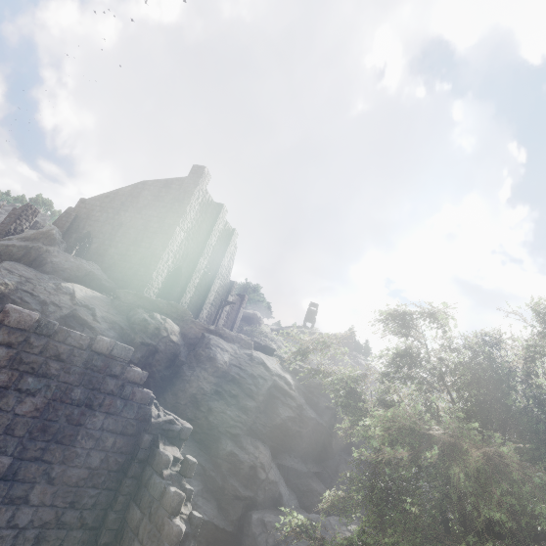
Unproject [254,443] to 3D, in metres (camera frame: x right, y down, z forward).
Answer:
(-0.86, 8.14, 15.36)

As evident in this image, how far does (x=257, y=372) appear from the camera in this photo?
1768 cm

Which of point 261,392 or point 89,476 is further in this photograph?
point 261,392

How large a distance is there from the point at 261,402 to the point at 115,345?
10.2 m

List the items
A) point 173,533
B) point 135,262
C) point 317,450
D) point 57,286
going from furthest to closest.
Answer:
point 135,262 → point 317,450 → point 57,286 → point 173,533

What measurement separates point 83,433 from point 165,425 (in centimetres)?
204

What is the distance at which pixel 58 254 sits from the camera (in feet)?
60.6

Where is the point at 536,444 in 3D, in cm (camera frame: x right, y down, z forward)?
(537, 349, 645)

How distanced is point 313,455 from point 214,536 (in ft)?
23.8

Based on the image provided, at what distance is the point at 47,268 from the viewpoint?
57.4ft

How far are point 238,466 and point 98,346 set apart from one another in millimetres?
9369

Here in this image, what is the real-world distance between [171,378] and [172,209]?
1356 centimetres

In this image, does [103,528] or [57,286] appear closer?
[103,528]

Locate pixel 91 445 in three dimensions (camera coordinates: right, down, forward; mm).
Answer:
(-4616, 4379, 8234)

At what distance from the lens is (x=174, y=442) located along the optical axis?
9.37m

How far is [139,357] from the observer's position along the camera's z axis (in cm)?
1576

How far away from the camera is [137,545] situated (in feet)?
24.0

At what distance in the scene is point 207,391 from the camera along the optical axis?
51.5ft

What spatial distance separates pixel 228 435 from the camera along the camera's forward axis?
1535 centimetres

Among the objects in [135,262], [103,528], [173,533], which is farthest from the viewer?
[135,262]

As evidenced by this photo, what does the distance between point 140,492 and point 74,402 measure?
283 cm

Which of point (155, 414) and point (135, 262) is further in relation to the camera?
point (135, 262)

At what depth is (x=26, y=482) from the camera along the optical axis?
7323 millimetres
